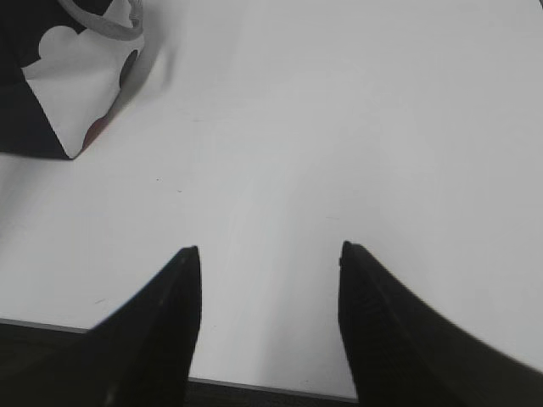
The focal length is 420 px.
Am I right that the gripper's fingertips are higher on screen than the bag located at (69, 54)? no
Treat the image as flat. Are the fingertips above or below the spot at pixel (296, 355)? above
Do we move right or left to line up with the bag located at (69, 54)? left
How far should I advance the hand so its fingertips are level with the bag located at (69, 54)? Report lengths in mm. 317
